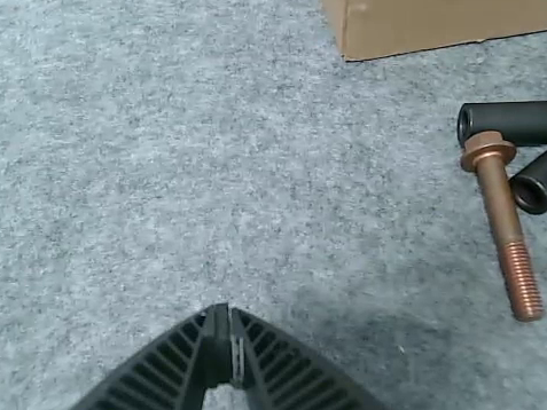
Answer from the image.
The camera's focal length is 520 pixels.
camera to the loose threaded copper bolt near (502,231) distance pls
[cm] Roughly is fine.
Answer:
19 cm
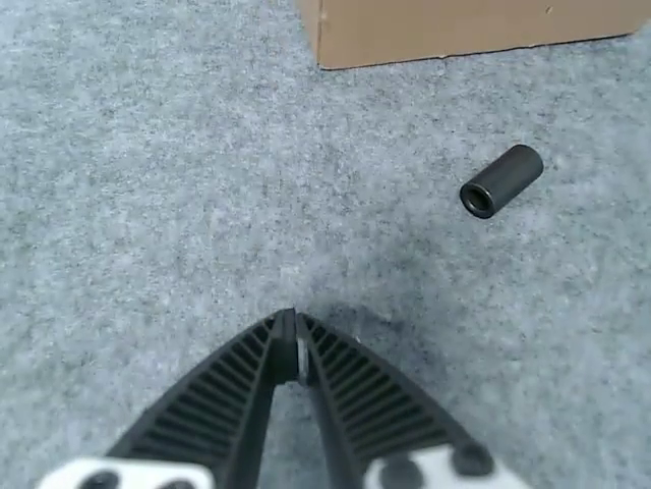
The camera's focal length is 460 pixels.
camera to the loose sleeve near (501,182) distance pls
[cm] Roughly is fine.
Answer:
19 cm
